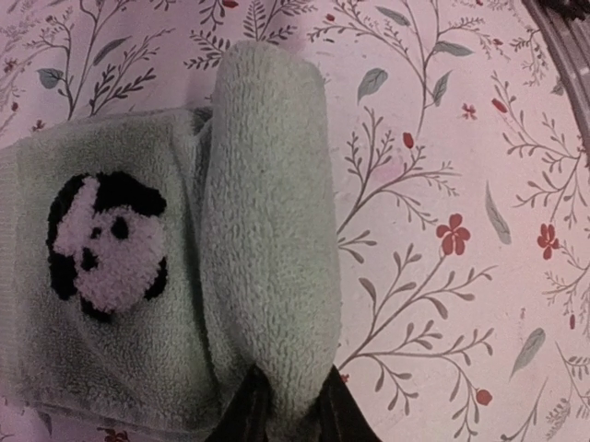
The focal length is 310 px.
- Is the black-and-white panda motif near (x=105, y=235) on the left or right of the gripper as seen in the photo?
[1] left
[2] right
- [1] left
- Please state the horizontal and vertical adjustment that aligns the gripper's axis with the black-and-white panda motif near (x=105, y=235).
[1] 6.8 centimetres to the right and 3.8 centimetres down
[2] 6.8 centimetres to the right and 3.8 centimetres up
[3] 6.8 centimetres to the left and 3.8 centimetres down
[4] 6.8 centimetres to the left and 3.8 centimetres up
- [4] 6.8 centimetres to the left and 3.8 centimetres up
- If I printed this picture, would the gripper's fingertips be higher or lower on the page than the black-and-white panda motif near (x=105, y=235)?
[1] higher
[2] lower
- [2] lower
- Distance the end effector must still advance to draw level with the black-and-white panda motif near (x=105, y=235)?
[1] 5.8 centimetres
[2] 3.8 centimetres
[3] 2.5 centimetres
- [3] 2.5 centimetres
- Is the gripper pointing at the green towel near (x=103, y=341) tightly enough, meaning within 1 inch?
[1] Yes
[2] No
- [2] No
